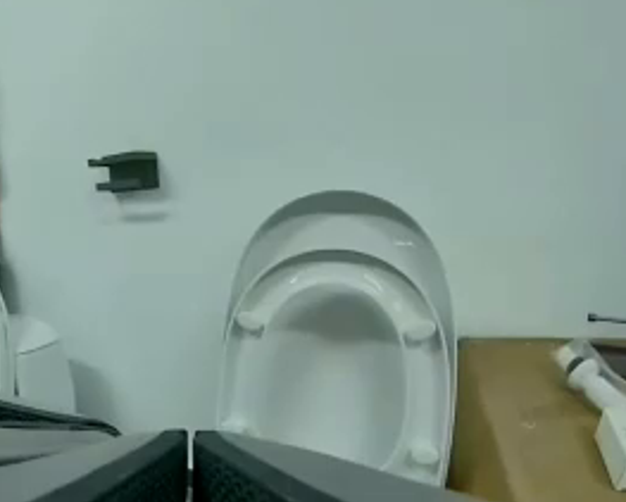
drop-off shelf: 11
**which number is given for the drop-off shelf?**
the drop-off shelf is number 11.

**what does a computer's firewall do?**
filters network traffic

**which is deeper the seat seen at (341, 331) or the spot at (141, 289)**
the spot at (141, 289)

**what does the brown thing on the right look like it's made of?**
it looks like it's made of cardboard.

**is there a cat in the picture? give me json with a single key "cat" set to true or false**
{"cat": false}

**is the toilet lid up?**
yes, it's up

